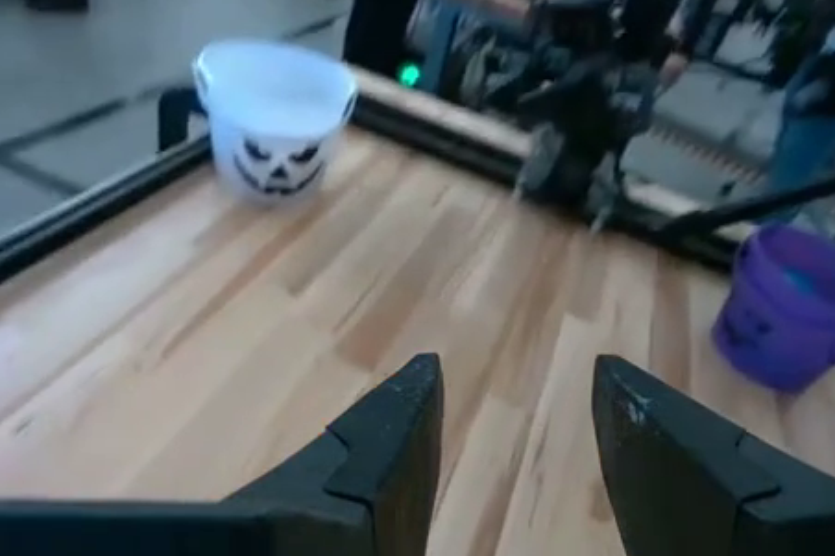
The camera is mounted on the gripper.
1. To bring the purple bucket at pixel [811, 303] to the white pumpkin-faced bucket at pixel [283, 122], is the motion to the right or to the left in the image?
Left.
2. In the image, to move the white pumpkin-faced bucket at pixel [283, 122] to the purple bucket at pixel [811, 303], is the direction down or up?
Down.
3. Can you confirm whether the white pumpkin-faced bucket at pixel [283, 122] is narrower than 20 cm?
Yes.
